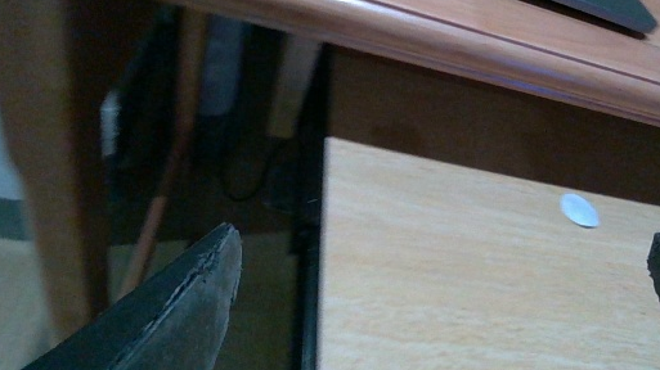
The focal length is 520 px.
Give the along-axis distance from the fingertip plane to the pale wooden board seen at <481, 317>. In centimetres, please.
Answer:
7.7 cm
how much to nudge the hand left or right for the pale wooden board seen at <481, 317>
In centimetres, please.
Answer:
2.7 cm to the right
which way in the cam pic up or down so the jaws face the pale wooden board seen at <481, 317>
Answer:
down
